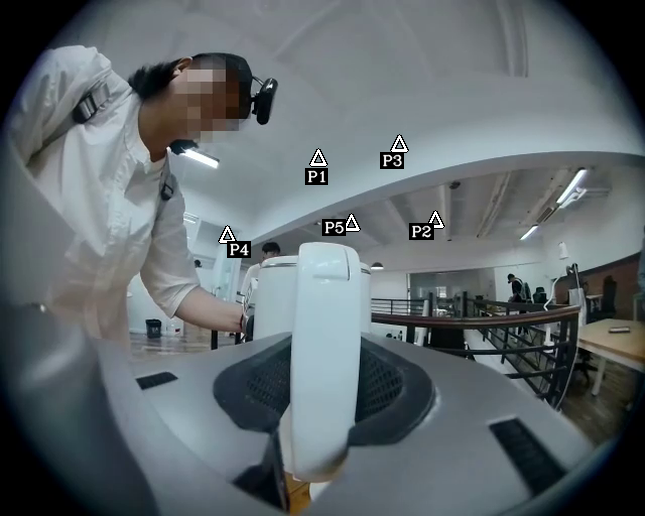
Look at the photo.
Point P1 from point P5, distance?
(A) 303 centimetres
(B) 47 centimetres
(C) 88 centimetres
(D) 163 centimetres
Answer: (A) 303 centimetres
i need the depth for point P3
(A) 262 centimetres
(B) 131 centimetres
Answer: (B) 131 centimetres
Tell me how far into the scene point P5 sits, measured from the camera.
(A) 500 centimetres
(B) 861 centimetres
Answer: (A) 500 centimetres
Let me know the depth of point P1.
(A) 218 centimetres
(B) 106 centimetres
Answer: (A) 218 centimetres
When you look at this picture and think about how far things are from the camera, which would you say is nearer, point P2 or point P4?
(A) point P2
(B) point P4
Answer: (B) point P4
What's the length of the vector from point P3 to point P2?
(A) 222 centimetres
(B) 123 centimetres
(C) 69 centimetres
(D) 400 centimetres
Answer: (D) 400 centimetres
